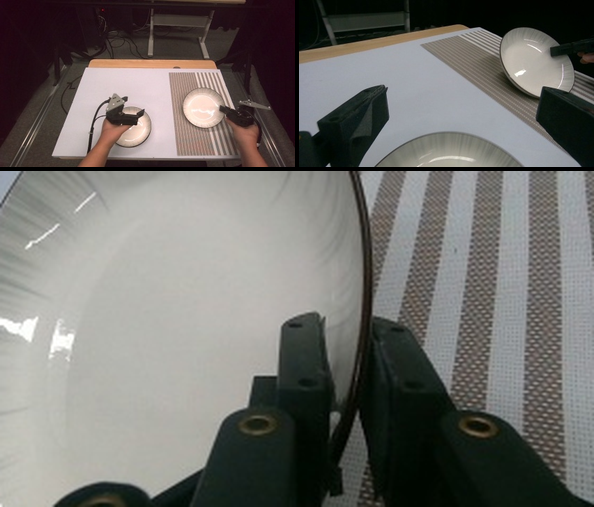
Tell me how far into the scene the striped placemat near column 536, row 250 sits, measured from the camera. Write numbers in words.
Seventeen centimetres.
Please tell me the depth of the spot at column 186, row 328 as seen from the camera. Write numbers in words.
Sixteen centimetres.
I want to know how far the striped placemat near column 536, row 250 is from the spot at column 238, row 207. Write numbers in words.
Eleven centimetres.
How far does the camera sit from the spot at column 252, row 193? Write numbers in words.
Fifteen centimetres.
